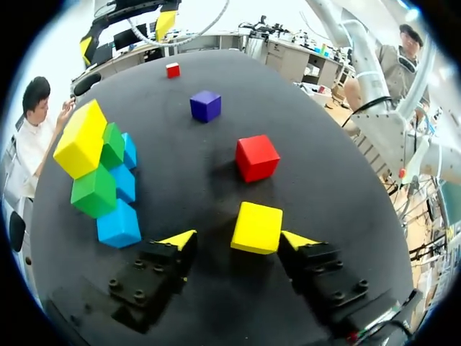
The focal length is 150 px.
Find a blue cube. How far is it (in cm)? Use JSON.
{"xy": [119, 232], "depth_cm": 8.2}
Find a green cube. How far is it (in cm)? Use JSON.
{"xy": [114, 143], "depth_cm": 9.8}
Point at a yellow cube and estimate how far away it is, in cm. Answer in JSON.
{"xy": [258, 227], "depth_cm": 9.8}
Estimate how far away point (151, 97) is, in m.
0.234
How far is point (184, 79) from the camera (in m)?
0.280
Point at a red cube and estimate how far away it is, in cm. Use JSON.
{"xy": [256, 156], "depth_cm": 13.0}
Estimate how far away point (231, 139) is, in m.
0.181
